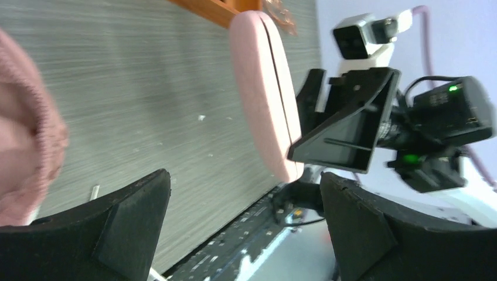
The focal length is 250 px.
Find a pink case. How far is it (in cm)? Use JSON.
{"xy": [261, 68], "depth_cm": 18.9}
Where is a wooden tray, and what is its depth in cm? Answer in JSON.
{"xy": [218, 11], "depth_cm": 37.1}
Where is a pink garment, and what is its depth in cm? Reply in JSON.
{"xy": [33, 136], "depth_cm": 21.0}
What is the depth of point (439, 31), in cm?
59.5
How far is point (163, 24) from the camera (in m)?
0.34
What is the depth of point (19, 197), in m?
0.21
